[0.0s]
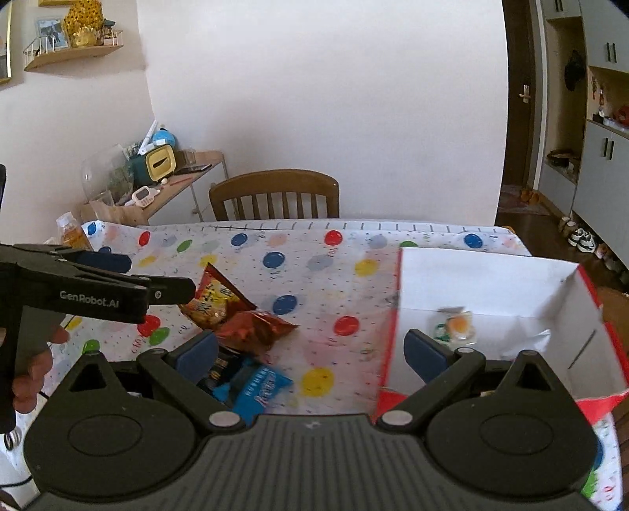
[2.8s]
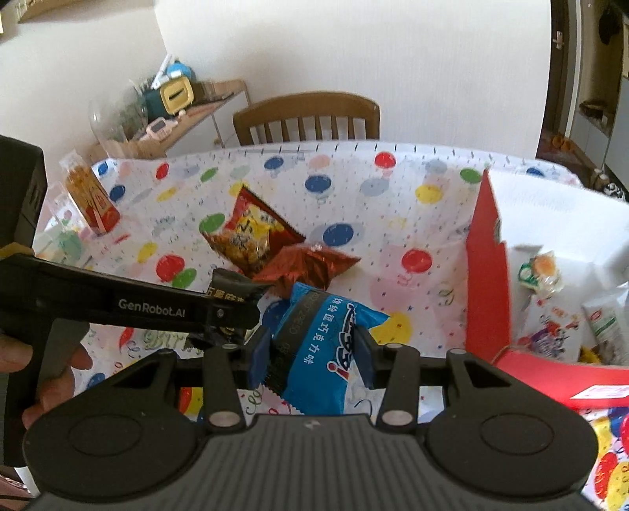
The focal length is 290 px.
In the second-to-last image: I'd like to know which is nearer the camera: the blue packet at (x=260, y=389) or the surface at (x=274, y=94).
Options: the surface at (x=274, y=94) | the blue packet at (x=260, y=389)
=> the blue packet at (x=260, y=389)
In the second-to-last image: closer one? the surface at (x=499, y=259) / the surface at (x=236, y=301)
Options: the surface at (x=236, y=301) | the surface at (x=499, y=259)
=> the surface at (x=499, y=259)
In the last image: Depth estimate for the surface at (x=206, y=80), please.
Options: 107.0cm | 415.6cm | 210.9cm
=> 107.0cm
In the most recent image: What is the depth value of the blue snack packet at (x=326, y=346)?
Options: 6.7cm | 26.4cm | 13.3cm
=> 13.3cm
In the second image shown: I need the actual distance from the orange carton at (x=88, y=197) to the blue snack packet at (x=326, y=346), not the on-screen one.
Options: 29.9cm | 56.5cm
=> 56.5cm
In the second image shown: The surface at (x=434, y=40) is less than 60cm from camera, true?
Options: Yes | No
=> No
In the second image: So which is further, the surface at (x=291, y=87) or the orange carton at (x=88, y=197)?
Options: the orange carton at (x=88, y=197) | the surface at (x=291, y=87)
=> the surface at (x=291, y=87)
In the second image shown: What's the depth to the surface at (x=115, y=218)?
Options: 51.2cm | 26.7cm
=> 51.2cm
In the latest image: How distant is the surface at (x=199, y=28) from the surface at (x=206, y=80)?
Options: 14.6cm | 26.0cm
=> 26.0cm
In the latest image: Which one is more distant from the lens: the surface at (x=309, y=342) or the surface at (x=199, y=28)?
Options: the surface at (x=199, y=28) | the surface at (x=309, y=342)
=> the surface at (x=199, y=28)
